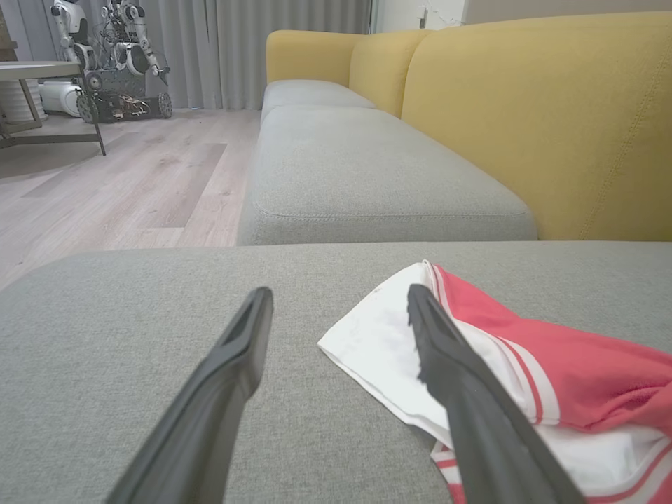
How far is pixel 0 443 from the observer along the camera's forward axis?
7.25 inches

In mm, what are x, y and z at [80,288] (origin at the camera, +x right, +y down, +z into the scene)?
(-243, 35, 321)

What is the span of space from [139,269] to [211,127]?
2593 millimetres

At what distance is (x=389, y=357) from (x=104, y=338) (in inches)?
8.53

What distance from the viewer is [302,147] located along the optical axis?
32.57 inches

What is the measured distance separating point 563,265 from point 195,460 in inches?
16.94

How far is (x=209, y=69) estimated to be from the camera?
3245mm

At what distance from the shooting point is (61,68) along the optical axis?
159.6cm

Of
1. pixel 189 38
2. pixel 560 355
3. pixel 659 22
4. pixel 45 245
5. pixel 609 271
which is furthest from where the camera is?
pixel 189 38

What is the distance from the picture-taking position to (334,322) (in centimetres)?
27.6

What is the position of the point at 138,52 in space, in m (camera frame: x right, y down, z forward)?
(-1.557, -1.577, 2.705)

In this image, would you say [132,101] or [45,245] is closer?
[45,245]

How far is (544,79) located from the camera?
0.69m

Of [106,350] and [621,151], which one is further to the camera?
[621,151]

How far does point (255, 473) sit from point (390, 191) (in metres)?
0.53

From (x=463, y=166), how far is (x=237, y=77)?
3157 mm

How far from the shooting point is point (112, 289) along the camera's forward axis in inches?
12.49

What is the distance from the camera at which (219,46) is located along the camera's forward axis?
3.17 metres

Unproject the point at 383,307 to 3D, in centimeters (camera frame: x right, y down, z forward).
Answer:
(3.6, 4.2, 25.4)

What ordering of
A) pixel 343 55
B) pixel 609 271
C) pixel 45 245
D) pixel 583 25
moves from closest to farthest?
pixel 609 271, pixel 583 25, pixel 45 245, pixel 343 55

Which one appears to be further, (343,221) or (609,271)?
(343,221)

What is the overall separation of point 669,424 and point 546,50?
2.576 feet

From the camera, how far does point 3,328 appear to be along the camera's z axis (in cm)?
27.3
